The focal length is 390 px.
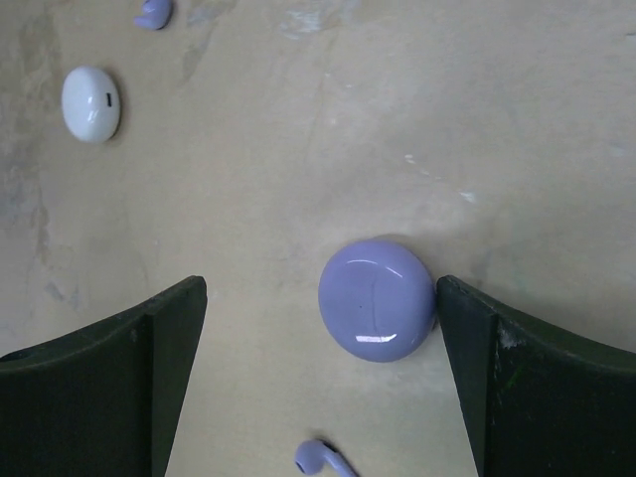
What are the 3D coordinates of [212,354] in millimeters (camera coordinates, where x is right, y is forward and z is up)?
(-70, 241, -68)

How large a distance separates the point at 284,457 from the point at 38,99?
13.86 inches

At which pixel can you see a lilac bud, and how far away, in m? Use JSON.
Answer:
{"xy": [323, 460], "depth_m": 0.192}

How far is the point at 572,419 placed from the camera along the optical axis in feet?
0.227

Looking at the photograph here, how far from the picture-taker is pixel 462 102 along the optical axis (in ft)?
0.460

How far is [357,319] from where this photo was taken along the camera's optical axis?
0.154 metres

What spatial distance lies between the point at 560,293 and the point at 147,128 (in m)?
0.244

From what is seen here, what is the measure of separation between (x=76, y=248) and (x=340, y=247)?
26.5cm

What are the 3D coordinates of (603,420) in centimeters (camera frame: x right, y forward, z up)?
(4.5, 6.2, -2.9)

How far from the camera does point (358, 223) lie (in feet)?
0.561

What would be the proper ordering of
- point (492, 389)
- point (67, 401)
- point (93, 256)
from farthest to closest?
1. point (93, 256)
2. point (492, 389)
3. point (67, 401)

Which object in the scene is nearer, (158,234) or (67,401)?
(67,401)

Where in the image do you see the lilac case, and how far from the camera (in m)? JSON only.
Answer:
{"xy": [379, 300], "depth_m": 0.148}

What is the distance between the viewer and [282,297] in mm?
201

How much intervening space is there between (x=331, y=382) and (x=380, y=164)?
0.349 feet

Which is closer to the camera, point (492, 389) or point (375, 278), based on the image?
point (492, 389)

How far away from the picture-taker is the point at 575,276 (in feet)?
0.417

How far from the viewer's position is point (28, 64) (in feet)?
1.099

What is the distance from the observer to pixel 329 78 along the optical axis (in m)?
0.170
